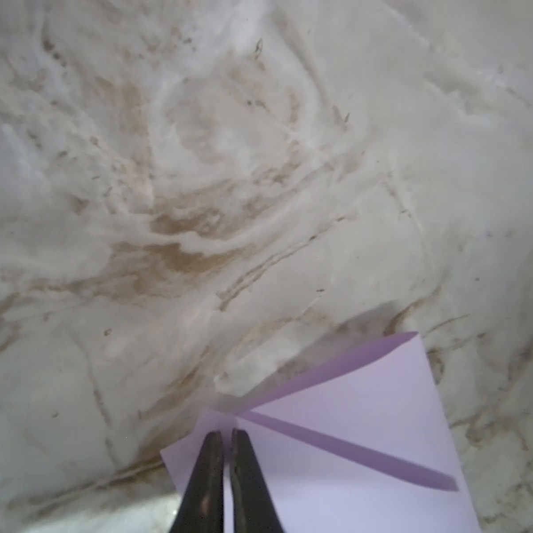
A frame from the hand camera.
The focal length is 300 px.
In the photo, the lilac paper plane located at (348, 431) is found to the right of the gripper.
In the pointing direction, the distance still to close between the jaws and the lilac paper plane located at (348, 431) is 12 millimetres.
